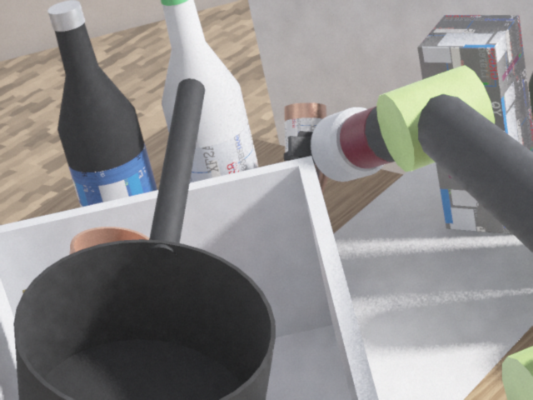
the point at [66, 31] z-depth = 1.25 m
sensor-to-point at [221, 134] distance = 1.30 m
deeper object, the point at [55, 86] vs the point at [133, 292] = the point at [55, 86]
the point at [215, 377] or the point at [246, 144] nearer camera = the point at [215, 377]
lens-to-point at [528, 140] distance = 1.34 m
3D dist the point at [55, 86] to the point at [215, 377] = 2.62 m
